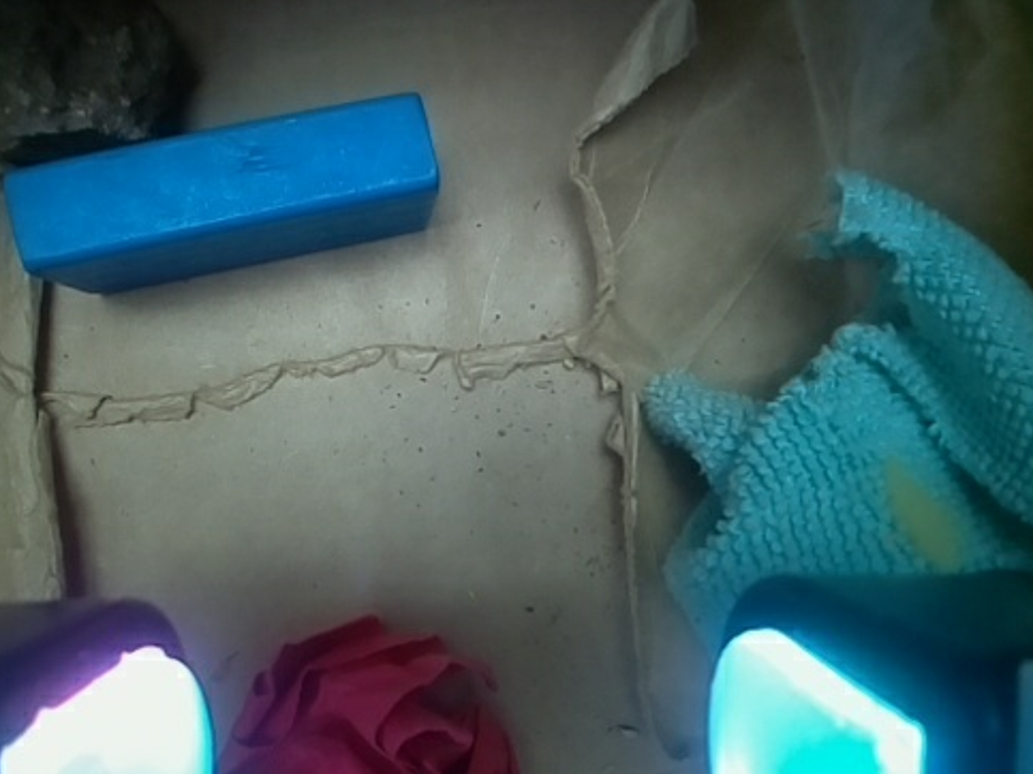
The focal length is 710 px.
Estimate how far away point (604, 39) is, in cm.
12.8
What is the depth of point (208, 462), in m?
0.126
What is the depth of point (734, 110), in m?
0.124
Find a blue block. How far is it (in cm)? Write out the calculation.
Position in the image: (129, 217)
Edges: (15, 240), (435, 156)
Apparent size = sqrt((435 - 15)**2 + (240 - 156)**2) = 428 px
Actual size ~ 5.9 cm
Depth = focal length * actual size / apparent size = 710 * 5.9 / 428 = 9.8 cm
